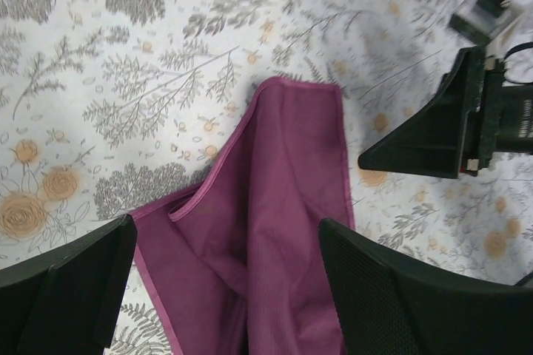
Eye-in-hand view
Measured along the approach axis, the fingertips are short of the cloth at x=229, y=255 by 6.1 centimetres.
